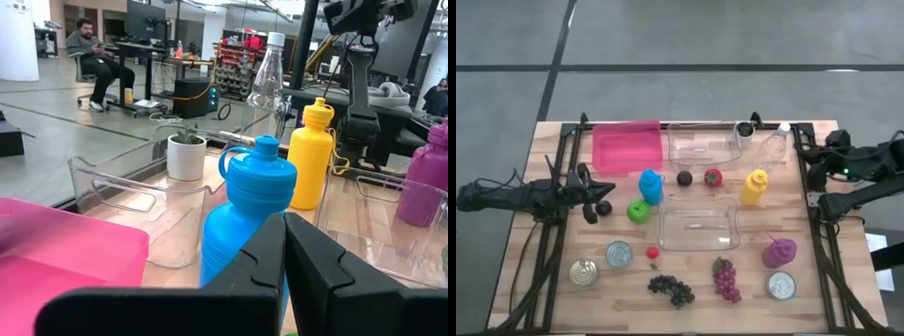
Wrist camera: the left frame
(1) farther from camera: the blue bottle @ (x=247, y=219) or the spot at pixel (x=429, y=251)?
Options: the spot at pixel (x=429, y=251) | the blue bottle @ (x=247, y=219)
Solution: the spot at pixel (x=429, y=251)
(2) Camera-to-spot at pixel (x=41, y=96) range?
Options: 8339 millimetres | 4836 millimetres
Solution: 4836 millimetres
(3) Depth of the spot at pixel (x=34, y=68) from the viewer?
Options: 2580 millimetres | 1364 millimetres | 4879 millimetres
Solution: 4879 millimetres
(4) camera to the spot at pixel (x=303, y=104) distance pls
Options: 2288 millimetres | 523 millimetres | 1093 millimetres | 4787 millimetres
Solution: 1093 millimetres
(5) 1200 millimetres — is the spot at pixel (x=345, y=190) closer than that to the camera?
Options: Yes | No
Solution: Yes
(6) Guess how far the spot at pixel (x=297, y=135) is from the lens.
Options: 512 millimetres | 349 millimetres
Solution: 512 millimetres
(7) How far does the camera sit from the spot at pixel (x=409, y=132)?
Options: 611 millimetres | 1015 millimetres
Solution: 1015 millimetres
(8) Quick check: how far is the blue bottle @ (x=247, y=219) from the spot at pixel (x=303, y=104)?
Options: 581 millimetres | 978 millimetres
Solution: 978 millimetres
